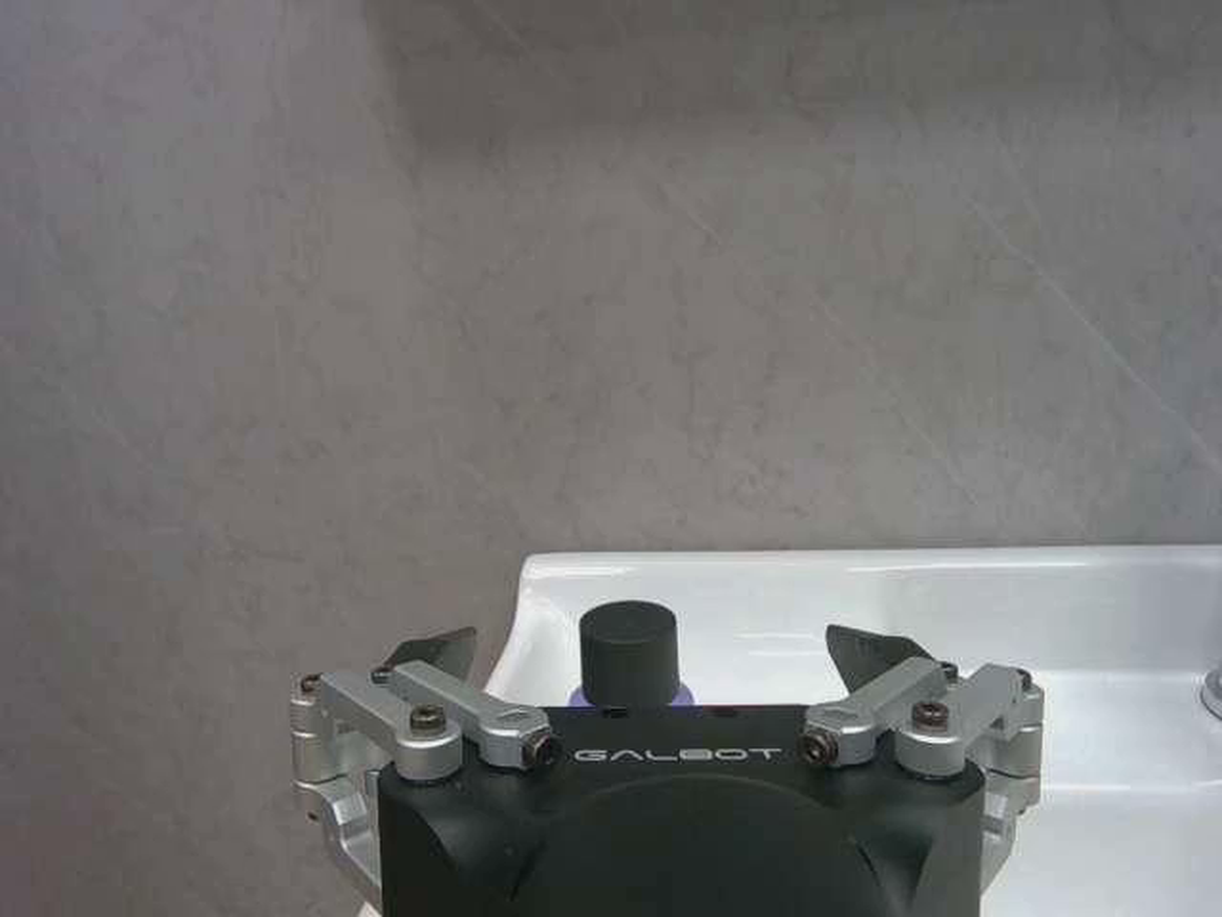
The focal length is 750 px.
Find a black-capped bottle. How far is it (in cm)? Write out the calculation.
Pixel: (631, 656)
Endpoints: (581, 656), (677, 653)
Apparent span = sqrt((677 - 581)**2 + (656 - 653)**2) = 96 px
True span ~ 3.2 cm
Distance from the camera = focal length * true span / apparent span = 750 * 3.2 / 96 = 25.0 cm
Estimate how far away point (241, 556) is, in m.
0.507
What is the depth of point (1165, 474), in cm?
42.1
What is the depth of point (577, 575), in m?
0.453
